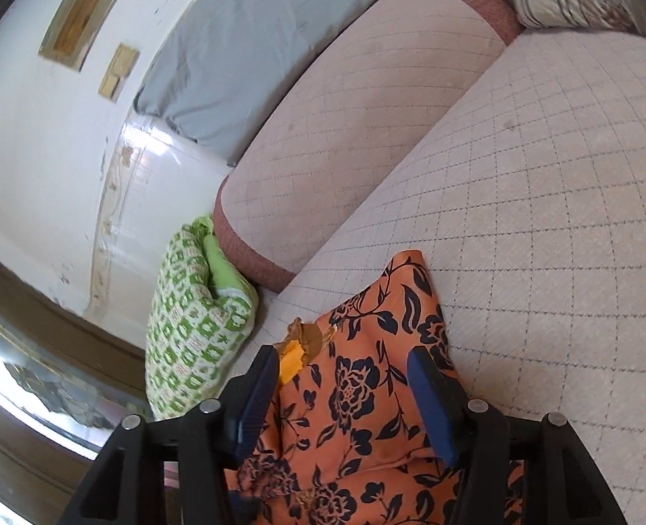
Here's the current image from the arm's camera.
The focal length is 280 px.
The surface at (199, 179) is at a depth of 75.3 centimetres.
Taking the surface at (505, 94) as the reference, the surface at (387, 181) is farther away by 16.3 centimetres.
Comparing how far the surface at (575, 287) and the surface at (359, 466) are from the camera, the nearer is the surface at (575, 287).
